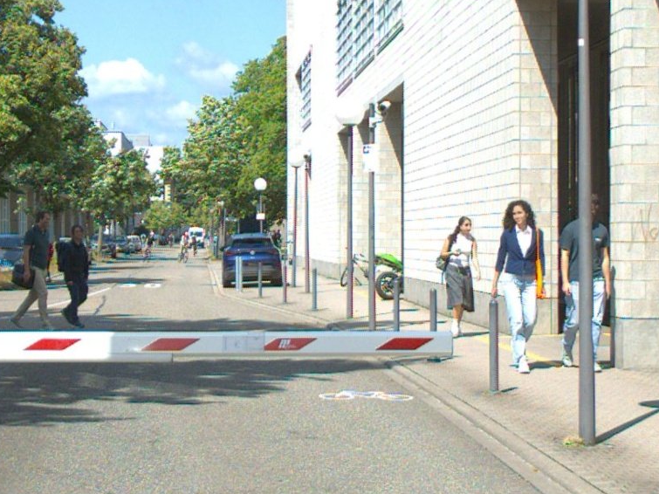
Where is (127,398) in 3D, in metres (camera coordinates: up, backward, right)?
(-1.33, -12.88, -1.85)

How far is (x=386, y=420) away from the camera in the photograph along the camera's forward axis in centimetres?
1156

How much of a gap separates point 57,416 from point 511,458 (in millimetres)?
3741

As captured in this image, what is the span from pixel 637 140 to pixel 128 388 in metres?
6.12

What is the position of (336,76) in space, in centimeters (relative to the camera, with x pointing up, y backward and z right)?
(550, -4771, 23)

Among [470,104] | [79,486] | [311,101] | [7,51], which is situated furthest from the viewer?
[311,101]

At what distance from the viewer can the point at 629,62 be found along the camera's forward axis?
15499 mm

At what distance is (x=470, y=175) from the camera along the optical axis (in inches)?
964

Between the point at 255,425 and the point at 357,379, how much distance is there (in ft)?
13.4

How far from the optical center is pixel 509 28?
2126cm

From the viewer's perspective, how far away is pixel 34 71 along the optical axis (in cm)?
4406

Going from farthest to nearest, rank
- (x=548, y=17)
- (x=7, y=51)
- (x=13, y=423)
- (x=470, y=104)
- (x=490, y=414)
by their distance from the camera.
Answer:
(x=7, y=51) → (x=470, y=104) → (x=548, y=17) → (x=490, y=414) → (x=13, y=423)

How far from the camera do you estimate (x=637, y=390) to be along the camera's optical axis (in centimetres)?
1341

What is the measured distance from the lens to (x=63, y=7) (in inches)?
1819

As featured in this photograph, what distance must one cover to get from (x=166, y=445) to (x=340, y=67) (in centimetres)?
3832

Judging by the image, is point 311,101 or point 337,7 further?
point 311,101

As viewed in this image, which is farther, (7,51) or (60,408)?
(7,51)

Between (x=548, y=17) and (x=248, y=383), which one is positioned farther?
(x=548, y=17)

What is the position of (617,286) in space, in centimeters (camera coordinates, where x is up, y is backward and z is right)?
(-42, -1588, 319)

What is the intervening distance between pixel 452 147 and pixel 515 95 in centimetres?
511

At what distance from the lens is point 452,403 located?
511 inches

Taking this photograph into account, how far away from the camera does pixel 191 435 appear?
10477mm

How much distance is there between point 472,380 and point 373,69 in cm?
2439
